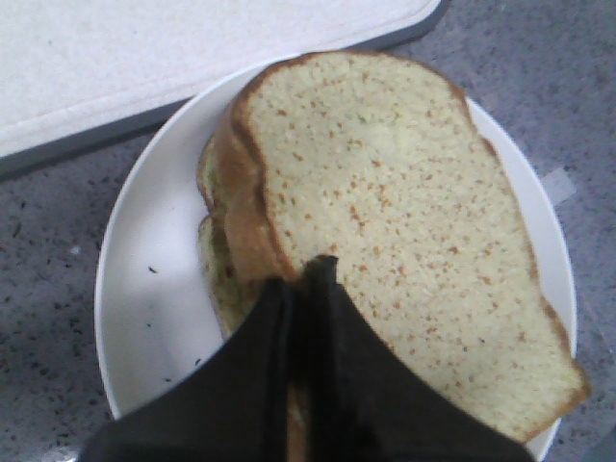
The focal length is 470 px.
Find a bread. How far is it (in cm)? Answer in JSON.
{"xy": [349, 156], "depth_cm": 14.2}
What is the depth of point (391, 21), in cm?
21.3
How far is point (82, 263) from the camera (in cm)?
15.7
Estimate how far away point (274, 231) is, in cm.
12.6
